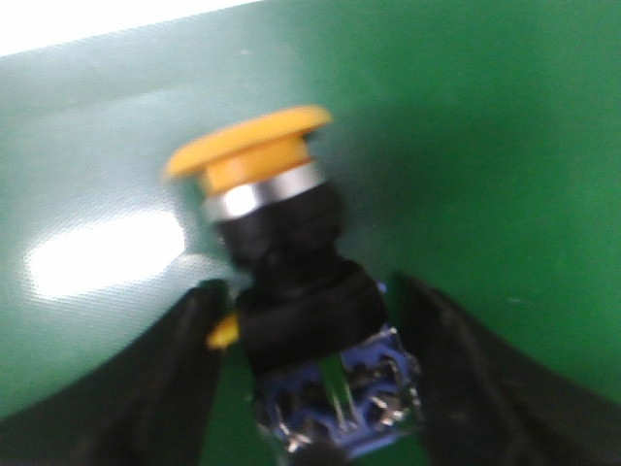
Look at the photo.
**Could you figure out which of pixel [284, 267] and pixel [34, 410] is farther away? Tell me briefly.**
Of pixel [284, 267] and pixel [34, 410], the more distant from the viewpoint is pixel [284, 267].

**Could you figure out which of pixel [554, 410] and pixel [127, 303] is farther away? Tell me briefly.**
Of pixel [554, 410] and pixel [127, 303], the more distant from the viewpoint is pixel [127, 303].

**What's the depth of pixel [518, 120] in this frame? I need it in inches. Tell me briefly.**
The distance between the lens and pixel [518, 120] is 5.4 inches.

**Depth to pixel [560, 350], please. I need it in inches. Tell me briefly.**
Pixel [560, 350] sits 5.4 inches from the camera.

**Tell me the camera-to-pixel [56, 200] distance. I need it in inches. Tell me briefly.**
The range from the camera to pixel [56, 200] is 5.0 inches.

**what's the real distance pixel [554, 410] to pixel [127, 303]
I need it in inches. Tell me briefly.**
Measured in 3D, the distance from pixel [554, 410] to pixel [127, 303] is 4.1 inches.

